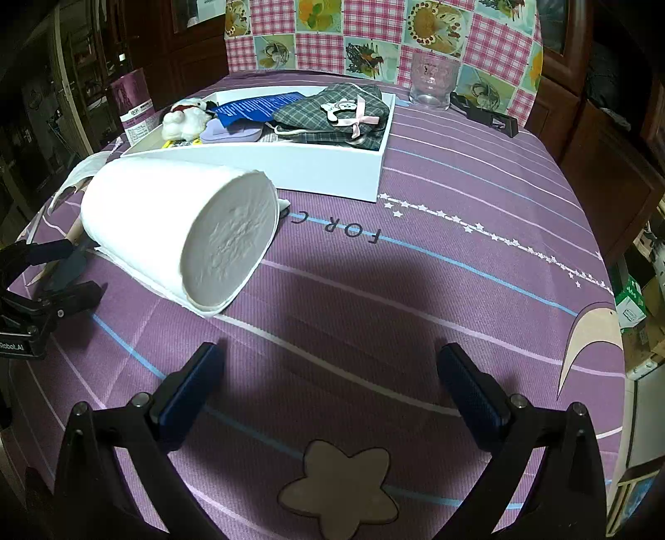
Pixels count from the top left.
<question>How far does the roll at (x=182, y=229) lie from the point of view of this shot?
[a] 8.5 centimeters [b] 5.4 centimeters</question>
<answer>[a]</answer>
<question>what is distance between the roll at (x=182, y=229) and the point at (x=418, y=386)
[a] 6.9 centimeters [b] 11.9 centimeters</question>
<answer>[b]</answer>
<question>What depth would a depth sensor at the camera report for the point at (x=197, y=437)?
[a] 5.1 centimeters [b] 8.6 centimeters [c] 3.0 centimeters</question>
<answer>[b]</answer>
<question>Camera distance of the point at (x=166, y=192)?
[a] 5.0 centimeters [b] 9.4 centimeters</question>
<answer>[b]</answer>
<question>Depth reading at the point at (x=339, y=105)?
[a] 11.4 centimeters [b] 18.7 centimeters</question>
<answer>[b]</answer>
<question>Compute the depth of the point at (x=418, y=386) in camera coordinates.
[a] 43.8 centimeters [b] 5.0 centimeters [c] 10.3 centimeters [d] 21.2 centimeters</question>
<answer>[c]</answer>
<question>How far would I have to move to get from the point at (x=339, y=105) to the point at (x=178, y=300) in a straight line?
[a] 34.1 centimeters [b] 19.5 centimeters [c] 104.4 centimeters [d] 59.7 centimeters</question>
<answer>[b]</answer>
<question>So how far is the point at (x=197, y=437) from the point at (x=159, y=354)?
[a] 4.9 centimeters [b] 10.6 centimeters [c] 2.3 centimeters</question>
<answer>[a]</answer>
